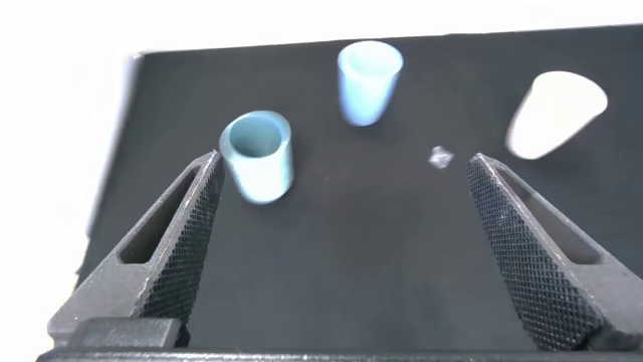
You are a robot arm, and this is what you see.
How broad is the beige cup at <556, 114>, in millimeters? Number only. 82
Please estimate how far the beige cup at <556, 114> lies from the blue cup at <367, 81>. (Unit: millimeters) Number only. 234
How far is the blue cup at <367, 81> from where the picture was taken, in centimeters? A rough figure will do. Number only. 41
